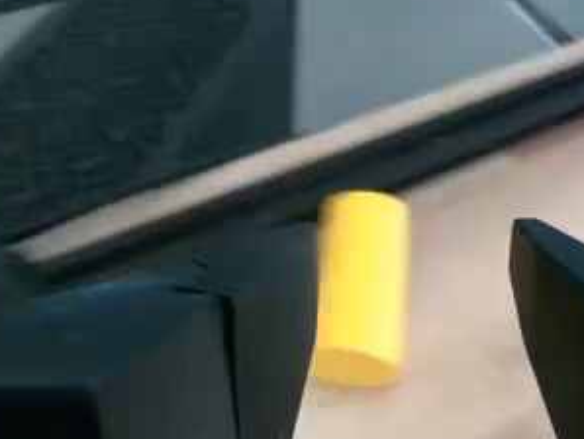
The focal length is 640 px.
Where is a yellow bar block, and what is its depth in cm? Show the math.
Pixel: (363, 228)
Opposite edges: (357, 385), (368, 192)
Apparent size = √((368 − 357)² + (385 − 192)²) = 193 px
Physical size ≈ 6.7 cm
Depth = focal length × physical size / apparent size = 640 × 6.7 / 193 = 22.2 cm
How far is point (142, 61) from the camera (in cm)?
69.9
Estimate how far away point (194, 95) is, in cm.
67.1
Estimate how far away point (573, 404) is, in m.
0.08
